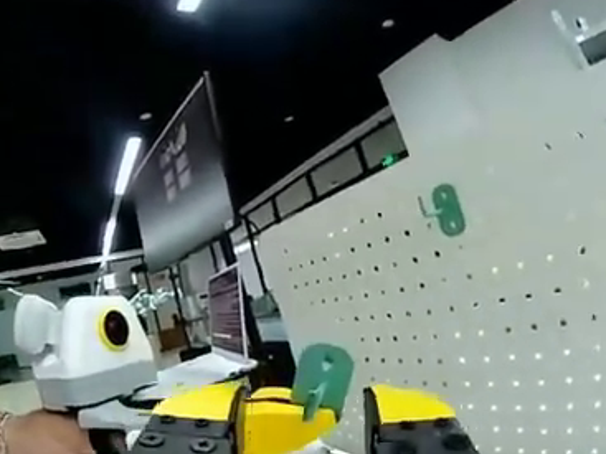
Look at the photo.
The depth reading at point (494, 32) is two hundred twenty-one centimetres.
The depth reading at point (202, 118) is seventy-three centimetres.
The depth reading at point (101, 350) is seventeen centimetres.
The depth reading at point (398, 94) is two hundred eighty-seven centimetres.
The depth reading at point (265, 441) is thirteen centimetres.
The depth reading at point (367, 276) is thirty-seven centimetres.
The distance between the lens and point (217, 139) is sixty-nine centimetres.
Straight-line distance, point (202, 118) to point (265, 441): seventy-one centimetres.
